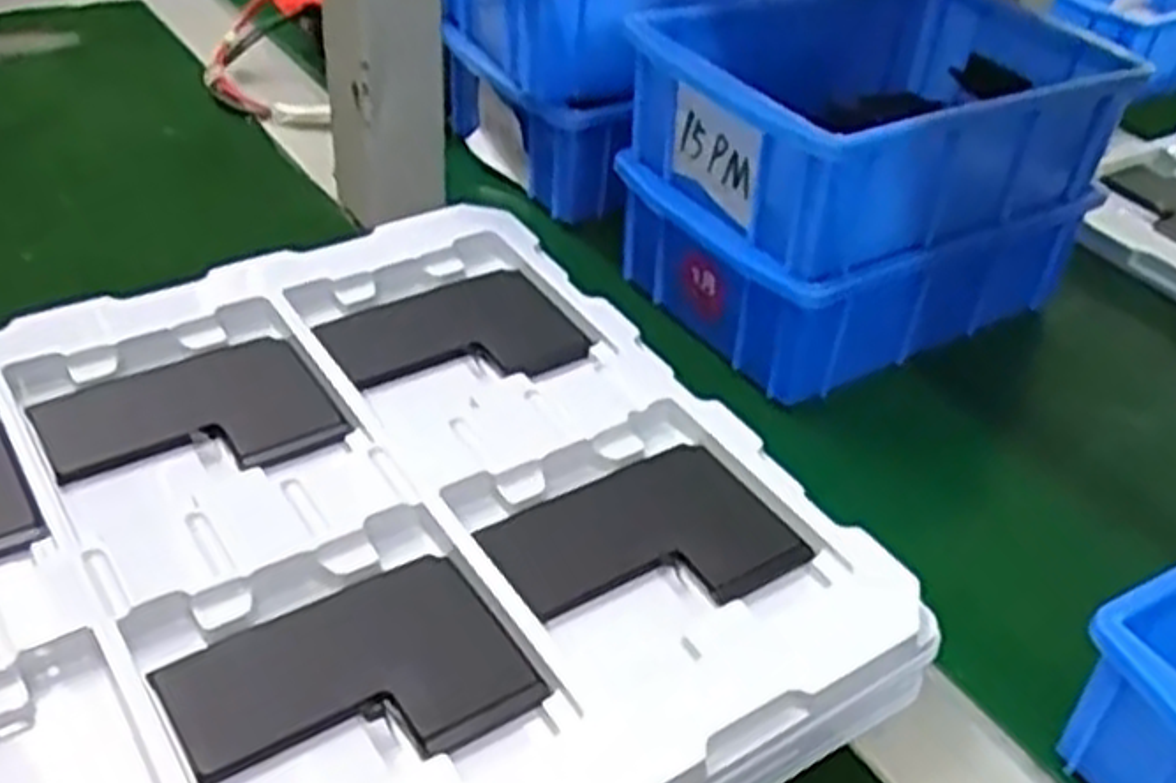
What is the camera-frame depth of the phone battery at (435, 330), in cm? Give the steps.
Edge pixels: (338, 366), (564, 313)
Real size across the view ≈ 9.0 cm
Size in the image = √((564 − 338)² + (366 − 313)²) = 232 px
Focal length ≈ 1140 px
Depth = focal length × real size / size in the image = 1140 × 9.0 / 232 = 44.2 cm
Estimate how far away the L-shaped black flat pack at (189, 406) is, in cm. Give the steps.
Edge pixels: (49, 461), (320, 383)
Real size across the view ≈ 9.8 cm
Size in the image = √((320 − 49)² + (461 − 383)²) = 282 px
Depth = focal length × real size / size in the image = 1140 × 9.8 / 282 = 39.6 cm
